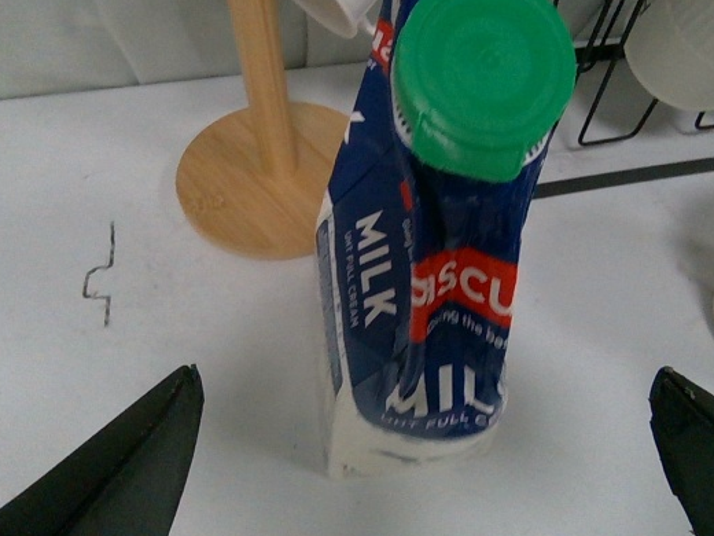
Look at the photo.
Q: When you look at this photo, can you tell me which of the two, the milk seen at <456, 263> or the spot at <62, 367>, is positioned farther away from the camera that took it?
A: the spot at <62, 367>
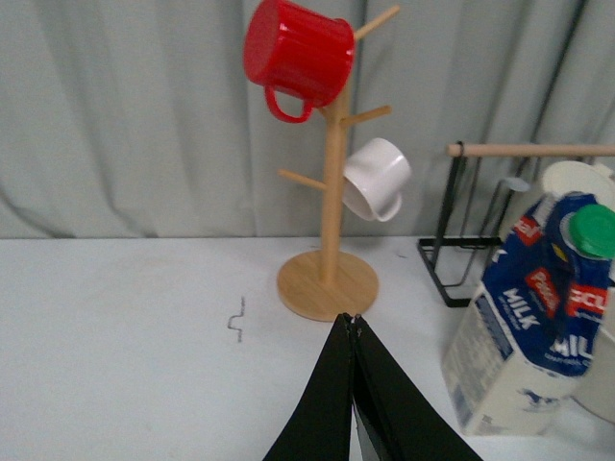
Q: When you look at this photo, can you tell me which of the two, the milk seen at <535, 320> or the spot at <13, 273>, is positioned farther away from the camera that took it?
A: the spot at <13, 273>
